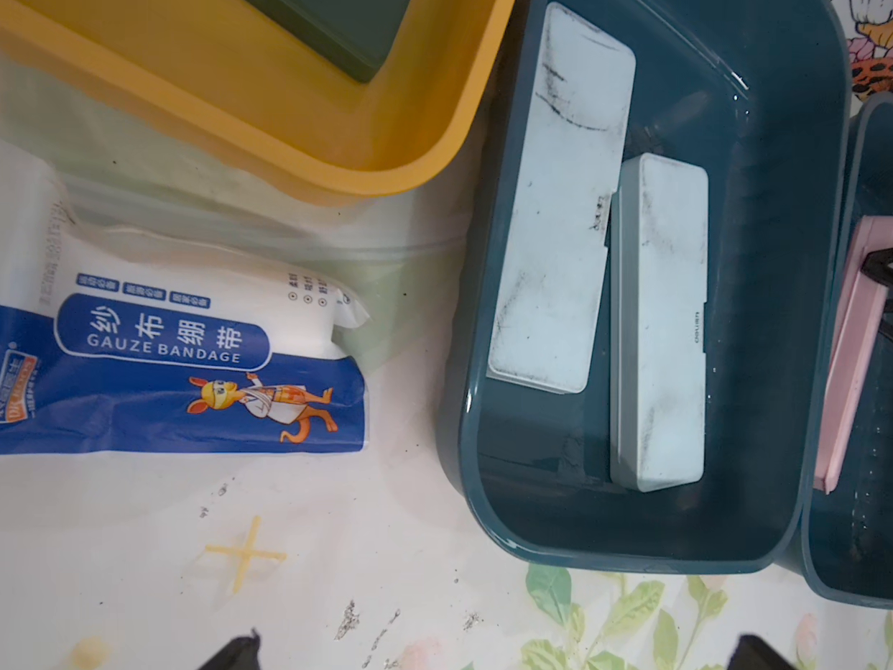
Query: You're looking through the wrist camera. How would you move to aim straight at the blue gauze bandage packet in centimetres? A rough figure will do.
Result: Move 13 centimetres left and 3 centimetres up.
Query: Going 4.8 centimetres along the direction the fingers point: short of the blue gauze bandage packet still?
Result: yes
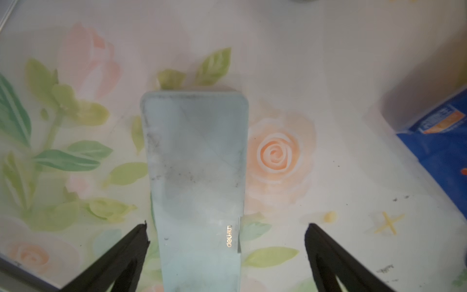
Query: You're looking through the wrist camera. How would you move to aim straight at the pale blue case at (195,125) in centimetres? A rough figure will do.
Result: Move 2 centimetres left and 5 centimetres up.
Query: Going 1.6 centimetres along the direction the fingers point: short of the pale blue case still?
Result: yes
